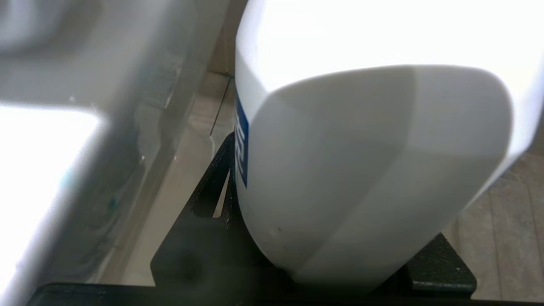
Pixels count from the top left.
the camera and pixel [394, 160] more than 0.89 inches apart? Yes
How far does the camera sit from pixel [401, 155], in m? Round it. 0.04 meters.
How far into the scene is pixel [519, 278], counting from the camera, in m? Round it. Approximately 0.44 meters.
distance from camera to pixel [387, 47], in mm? About 40 millimeters.
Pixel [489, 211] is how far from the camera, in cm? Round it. Depth: 48 centimeters.
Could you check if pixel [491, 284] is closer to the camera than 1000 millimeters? Yes
